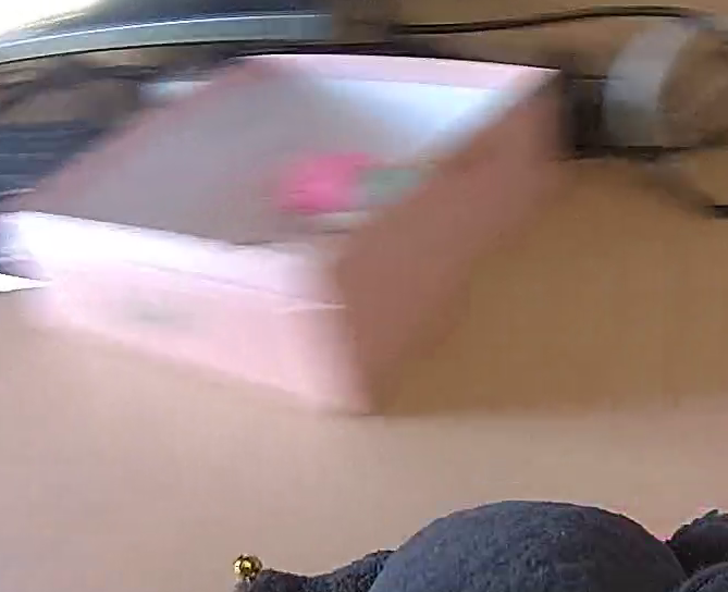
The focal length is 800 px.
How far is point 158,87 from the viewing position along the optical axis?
2.163ft

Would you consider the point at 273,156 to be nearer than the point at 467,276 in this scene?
No

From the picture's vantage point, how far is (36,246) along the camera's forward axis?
0.398 m

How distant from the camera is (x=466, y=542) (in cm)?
10.6

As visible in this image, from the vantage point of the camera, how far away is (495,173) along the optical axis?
1.263 feet

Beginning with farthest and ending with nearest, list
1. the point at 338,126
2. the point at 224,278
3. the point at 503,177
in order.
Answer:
the point at 338,126 > the point at 503,177 > the point at 224,278

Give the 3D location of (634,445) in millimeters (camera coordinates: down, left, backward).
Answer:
(52, -96, -277)

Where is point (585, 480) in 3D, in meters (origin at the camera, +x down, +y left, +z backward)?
(0.062, -0.076, -0.268)

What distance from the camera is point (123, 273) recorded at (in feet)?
1.188

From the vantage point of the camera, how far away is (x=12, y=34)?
2.014 feet

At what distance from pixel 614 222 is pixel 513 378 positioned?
130 mm

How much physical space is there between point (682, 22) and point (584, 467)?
0.833ft

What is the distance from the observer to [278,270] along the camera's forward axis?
30.3 centimetres

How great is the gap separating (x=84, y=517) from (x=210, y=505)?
0.177 ft

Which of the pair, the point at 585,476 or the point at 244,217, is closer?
the point at 585,476

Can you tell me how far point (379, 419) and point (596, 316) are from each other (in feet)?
0.347

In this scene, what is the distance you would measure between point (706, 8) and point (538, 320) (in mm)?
233

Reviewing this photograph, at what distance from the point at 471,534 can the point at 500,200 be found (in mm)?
301

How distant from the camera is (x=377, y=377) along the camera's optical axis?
1.065ft

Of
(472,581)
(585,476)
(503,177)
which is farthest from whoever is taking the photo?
(503,177)

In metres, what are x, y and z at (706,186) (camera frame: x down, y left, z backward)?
(-0.066, -0.182, -0.420)

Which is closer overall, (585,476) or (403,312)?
(585,476)

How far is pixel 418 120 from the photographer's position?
459mm
